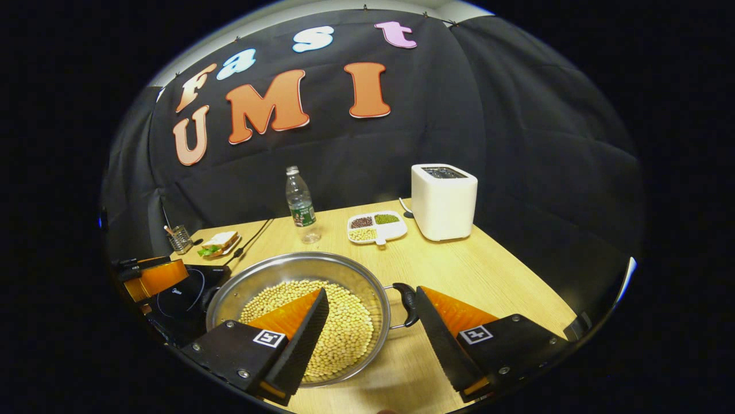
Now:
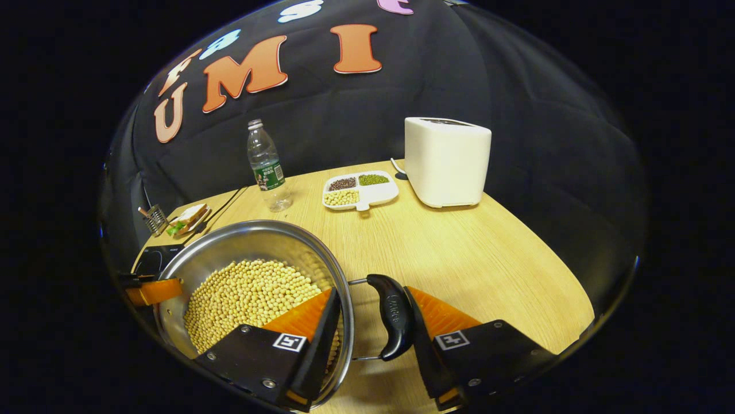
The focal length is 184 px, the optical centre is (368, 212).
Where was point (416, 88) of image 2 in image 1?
[420, 131]
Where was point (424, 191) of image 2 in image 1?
[426, 227]
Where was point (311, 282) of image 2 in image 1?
[350, 293]
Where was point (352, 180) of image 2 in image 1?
[369, 219]
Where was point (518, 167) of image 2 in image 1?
[512, 196]
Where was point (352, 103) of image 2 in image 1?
[366, 147]
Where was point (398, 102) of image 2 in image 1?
[405, 143]
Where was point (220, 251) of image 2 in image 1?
[273, 274]
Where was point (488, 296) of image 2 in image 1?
[473, 301]
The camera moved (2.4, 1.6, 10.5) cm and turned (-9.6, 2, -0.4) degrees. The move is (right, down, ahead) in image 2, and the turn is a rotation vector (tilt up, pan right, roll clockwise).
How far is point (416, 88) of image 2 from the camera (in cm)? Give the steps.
Same point in image 1: (420, 131)
Lens distortion: too large to triangulate
Estimated depth ≈ 48.8 cm
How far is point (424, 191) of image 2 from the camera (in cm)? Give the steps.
Same point in image 1: (426, 227)
Lens distortion: small
With the camera's turn undone = (426, 227) rotated by (9.6, -2, 0.4) degrees = (419, 196)
Disparity in x = 419 - 424 = -5 px, too small to triangulate
Estimated depth ≈ 30.5 cm
